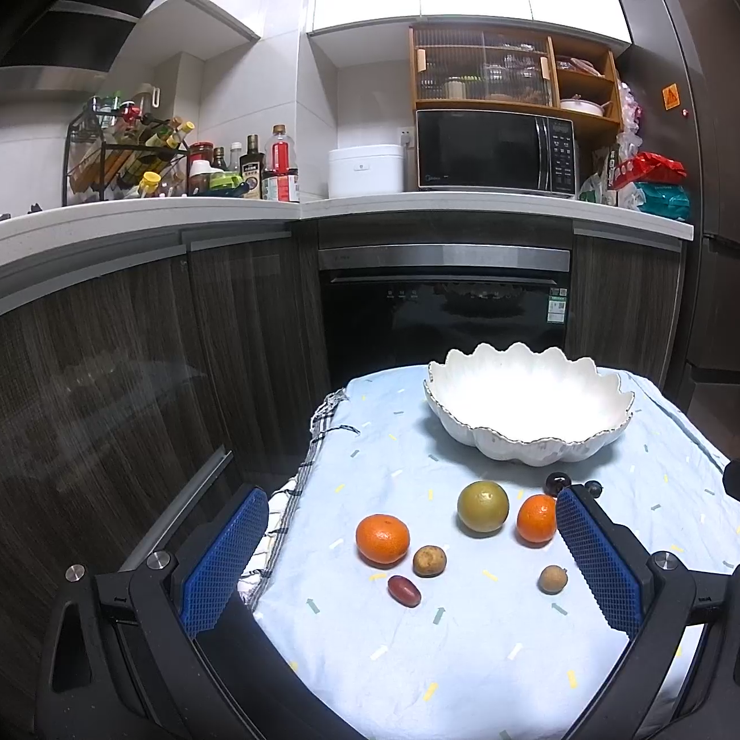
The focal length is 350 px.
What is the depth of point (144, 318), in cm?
32.1
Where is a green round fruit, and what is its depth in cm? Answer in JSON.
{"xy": [483, 507], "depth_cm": 28.0}
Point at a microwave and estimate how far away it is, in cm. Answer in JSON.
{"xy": [496, 152], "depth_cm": 74.8}
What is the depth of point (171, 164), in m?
0.634
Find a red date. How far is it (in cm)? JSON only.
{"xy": [403, 591], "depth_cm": 22.8}
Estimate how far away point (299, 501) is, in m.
0.325
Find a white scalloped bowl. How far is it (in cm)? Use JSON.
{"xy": [530, 405], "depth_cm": 49.7}
